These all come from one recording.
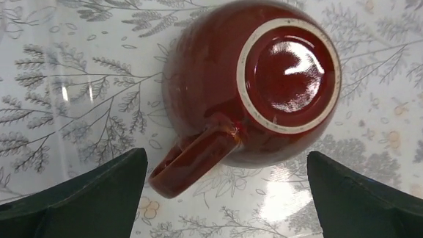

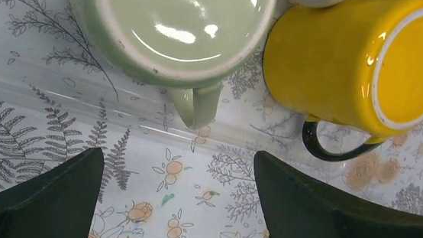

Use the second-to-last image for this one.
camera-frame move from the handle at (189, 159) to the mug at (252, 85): 1.2 in right, 1.4 in up and 0.2 in back
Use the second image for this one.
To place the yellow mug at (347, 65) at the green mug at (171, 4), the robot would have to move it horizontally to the left in the image.
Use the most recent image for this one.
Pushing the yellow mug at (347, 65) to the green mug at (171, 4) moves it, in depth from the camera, closer
